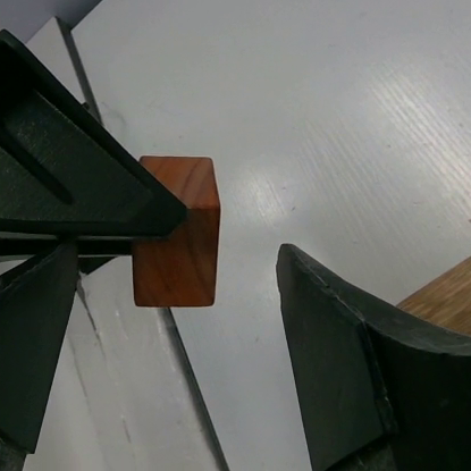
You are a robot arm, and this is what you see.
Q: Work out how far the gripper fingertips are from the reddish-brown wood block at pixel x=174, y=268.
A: It's 8 millimetres.
